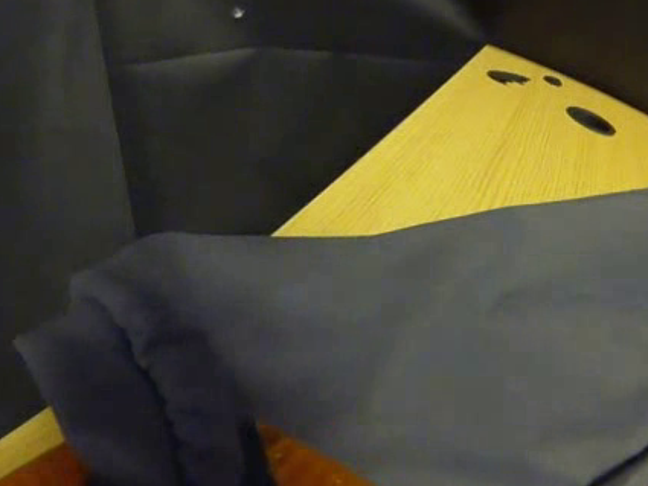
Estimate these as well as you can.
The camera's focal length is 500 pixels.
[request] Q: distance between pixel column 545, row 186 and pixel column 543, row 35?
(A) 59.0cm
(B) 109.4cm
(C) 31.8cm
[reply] C
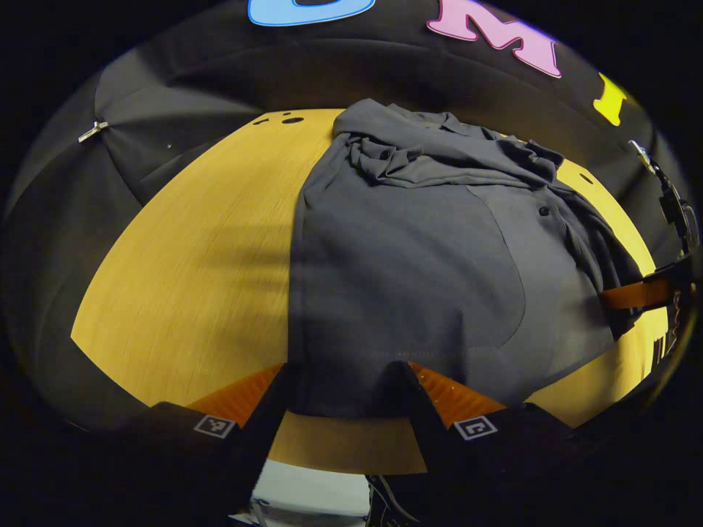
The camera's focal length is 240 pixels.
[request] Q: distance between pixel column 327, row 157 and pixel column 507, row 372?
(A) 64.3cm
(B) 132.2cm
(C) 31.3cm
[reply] C
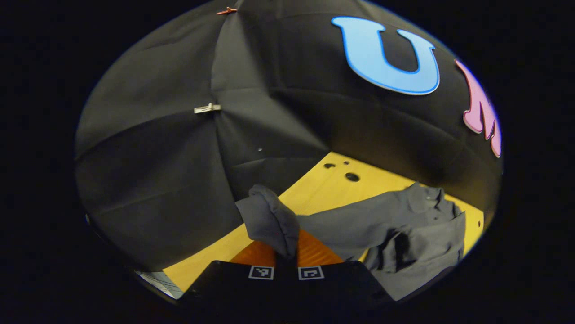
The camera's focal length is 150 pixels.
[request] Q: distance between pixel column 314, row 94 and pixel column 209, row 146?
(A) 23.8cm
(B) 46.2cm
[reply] B
